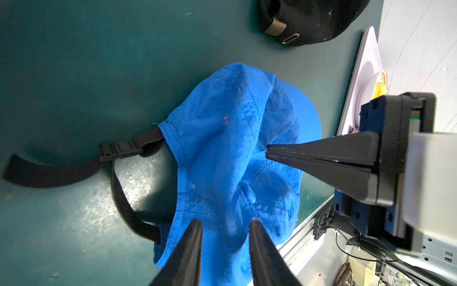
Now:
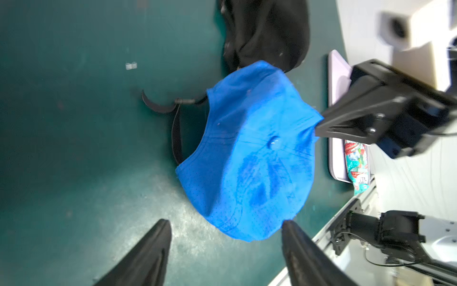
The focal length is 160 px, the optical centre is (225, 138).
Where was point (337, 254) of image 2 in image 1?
[315, 238]
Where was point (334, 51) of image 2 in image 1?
[371, 29]
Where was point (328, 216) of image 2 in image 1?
[317, 205]
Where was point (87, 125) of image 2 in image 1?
[36, 54]
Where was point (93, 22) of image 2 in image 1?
out of view
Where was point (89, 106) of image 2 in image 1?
[39, 20]
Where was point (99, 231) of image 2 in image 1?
[60, 216]
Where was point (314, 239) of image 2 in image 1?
[300, 226]
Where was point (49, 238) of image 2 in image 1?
out of view
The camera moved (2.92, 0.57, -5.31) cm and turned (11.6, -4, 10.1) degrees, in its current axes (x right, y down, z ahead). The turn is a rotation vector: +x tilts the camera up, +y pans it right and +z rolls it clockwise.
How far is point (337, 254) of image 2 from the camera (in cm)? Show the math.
In image 1: (315, 238)
Lens distortion: small, but non-square pixels can throw off triangulation
Depth by eye ≈ 39.5 cm
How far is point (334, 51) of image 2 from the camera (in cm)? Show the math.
In image 1: (371, 29)
Lens distortion: small, but non-square pixels can throw off triangulation
Depth by eye ≈ 50.4 cm
